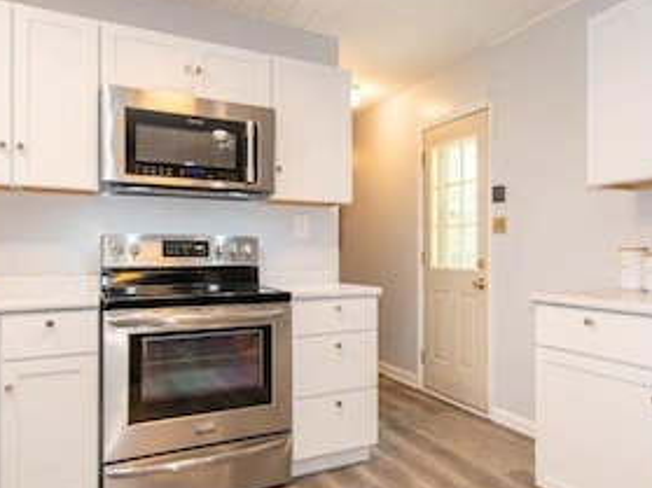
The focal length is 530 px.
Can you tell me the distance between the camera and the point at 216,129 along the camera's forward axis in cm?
279

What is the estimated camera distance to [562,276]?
285cm

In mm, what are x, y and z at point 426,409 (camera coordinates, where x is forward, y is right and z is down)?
(3775, 782, 1213)

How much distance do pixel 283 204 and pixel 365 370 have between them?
1108mm

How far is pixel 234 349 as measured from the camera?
2592 millimetres

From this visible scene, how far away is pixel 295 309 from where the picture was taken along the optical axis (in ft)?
9.01

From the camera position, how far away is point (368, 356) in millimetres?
2866

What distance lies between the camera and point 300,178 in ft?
10.1

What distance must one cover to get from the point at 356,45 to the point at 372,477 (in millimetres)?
2754

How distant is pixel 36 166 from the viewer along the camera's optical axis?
8.63ft

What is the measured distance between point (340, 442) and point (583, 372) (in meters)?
1.36

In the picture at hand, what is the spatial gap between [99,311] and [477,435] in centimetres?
224

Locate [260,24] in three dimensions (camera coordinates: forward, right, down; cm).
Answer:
(338, -35, -135)

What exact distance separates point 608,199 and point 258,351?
1.94 meters

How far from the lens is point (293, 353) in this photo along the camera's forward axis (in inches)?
107

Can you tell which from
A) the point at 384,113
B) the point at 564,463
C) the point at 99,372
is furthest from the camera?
the point at 384,113

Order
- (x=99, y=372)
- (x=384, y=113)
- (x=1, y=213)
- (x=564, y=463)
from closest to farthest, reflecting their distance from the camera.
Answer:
(x=564, y=463)
(x=99, y=372)
(x=1, y=213)
(x=384, y=113)

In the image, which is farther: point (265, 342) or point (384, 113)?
point (384, 113)

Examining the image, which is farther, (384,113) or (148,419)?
(384,113)

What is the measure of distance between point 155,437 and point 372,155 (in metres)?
3.43

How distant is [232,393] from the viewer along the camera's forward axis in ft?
8.46

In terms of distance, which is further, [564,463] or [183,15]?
[183,15]

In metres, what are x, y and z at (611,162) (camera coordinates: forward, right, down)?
(2.14, 1.28, -0.36)
